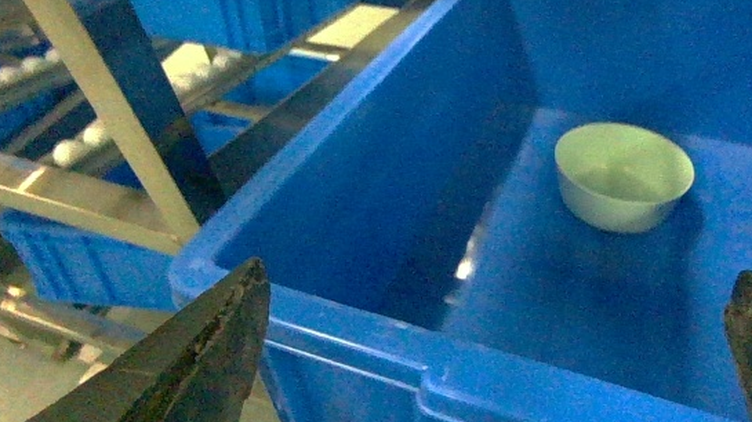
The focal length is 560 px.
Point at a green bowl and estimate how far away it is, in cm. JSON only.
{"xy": [625, 174], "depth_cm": 54.9}
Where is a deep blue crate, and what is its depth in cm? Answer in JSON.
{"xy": [451, 392], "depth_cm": 17.5}
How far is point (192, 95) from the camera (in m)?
0.73
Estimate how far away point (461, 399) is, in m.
0.17
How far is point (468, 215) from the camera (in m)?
0.51
